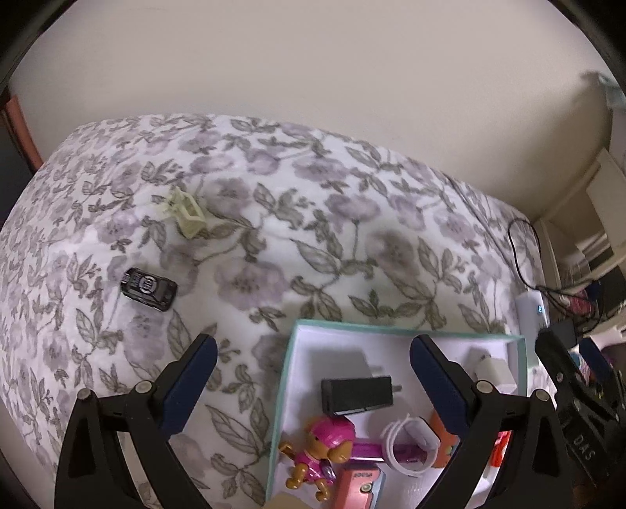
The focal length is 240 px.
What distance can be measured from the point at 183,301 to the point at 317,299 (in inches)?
5.43

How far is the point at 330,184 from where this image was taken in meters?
0.307

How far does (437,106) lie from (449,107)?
23 mm

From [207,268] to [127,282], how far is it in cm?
9.4

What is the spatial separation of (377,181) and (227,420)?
347 millimetres

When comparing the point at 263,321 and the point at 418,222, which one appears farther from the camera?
the point at 418,222

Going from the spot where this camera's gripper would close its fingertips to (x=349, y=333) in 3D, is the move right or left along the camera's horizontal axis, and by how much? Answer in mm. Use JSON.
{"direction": "right", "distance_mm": 35}

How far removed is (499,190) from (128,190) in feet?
2.262

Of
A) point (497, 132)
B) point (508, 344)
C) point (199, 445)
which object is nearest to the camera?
point (199, 445)

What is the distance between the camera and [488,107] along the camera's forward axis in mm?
254

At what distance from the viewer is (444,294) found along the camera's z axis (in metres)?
0.255

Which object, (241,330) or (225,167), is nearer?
(241,330)

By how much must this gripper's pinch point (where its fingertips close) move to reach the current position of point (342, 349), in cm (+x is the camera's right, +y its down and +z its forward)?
(2.8, 4.1, 8.4)

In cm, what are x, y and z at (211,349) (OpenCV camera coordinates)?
(-4.7, 3.8, 10.2)

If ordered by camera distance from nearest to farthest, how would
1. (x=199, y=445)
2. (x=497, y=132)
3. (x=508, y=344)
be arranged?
(x=199, y=445) < (x=508, y=344) < (x=497, y=132)

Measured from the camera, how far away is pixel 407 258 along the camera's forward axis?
0.269m

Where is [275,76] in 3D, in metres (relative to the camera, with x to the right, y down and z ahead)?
(-0.062, -0.324, 0.307)

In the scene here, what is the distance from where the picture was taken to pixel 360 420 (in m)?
0.186

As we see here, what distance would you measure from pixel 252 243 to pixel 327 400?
17.3cm

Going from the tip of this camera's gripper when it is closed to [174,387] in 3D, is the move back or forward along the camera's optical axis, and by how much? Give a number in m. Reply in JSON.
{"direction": "back", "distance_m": 0.064}

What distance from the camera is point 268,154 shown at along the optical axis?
1.059ft

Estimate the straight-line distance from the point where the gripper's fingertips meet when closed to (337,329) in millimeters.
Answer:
85

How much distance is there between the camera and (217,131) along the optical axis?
34.3 centimetres

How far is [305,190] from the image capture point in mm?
297

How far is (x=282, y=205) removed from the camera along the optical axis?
11.06 inches

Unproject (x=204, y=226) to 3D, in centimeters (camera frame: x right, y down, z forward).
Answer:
(-12.4, -4.8, 25.5)

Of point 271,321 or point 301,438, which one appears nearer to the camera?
point 301,438
